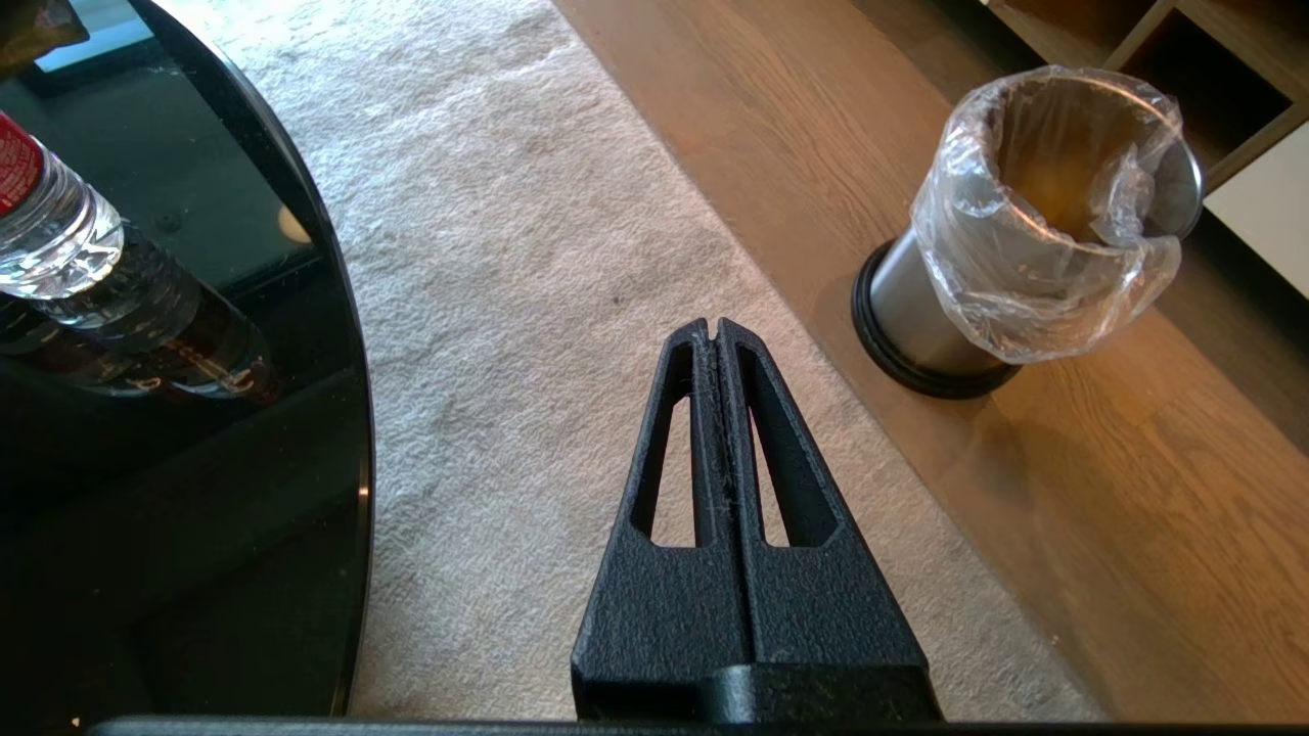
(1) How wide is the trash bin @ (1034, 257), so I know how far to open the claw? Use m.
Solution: 0.201m wide.
